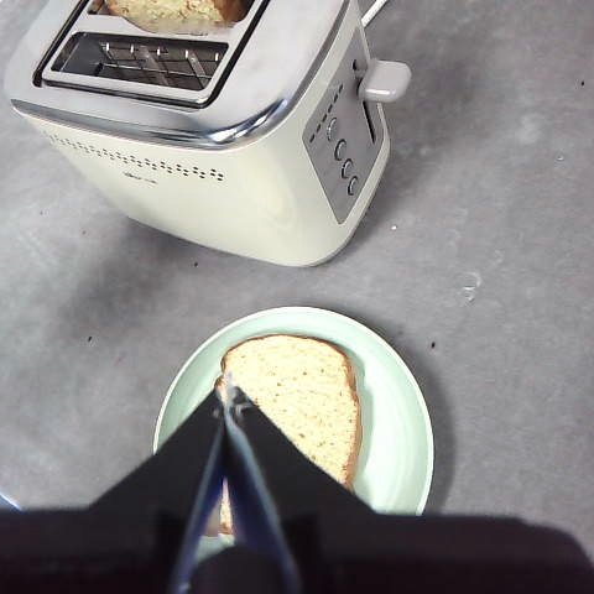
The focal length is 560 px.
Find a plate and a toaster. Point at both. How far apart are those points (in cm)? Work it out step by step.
Plate: pixel (395, 457), depth ≈ 37.6 cm
Toaster: pixel (238, 136), depth ≈ 31.2 cm
Offset across the image ≈ 22.5 cm
Depth offset = 37.6 - 31.2 = 6.4 cm
Straight-line distance = √(offset across the image² + depth offset²) = √(22.5² + 6.4²) = 23.4 cm
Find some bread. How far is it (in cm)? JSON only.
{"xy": [298, 378], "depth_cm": 41.3}
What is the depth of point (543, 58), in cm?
46.0
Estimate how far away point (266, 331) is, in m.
0.438
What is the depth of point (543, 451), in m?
0.349
